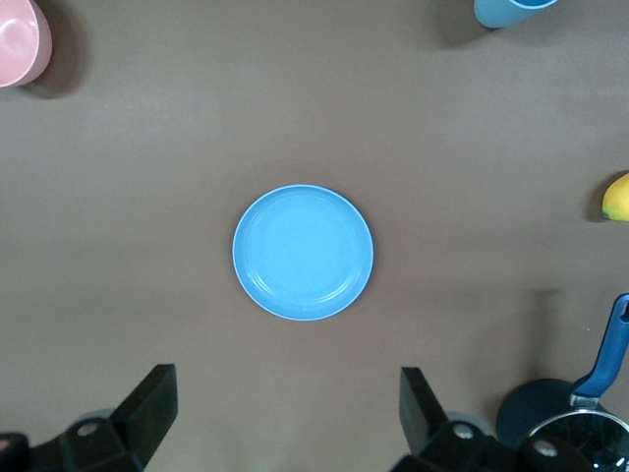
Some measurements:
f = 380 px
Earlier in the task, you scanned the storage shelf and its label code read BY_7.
Straight-line distance, the blue plate at (303, 253) to the spot at pixel (560, 51) (metres)? 0.434 meters
Looking at this photo, is the spot at pixel (239, 73) or the spot at pixel (213, 399) farther from where the picture was taken? The spot at pixel (213, 399)
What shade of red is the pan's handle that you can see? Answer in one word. Blue
I want to know how far the blue plate at (303, 253) is from the camera. Use metres. 0.556 meters
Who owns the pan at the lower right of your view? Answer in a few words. Can't tell from the photo
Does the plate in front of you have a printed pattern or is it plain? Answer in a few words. It's plain
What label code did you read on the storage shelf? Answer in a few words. BY_7
